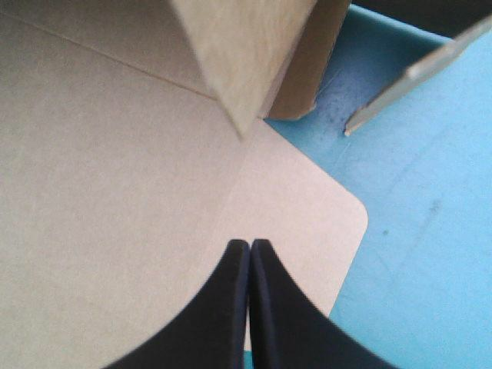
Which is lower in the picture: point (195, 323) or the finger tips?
Point (195, 323) is lower in the picture.
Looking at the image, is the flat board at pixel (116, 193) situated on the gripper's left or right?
Measured against the claw, the flat board at pixel (116, 193) lies left.
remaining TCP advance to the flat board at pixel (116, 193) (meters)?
The forward offset of the flat board at pixel (116, 193) from the gripper's fingertips along the approach axis is 0.171 m.
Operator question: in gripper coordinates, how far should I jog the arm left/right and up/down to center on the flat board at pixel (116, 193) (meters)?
The alignment correction needed for the flat board at pixel (116, 193) in the gripper's frame is 0.104 m left and 0.053 m down.
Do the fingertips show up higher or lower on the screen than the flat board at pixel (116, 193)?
In the frame, the fingertips appear lower than the flat board at pixel (116, 193).
